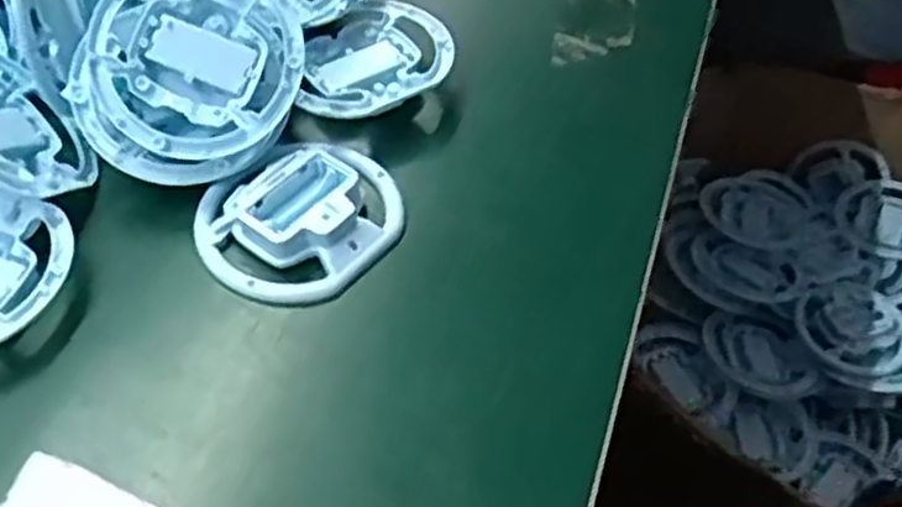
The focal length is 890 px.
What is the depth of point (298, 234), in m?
0.43
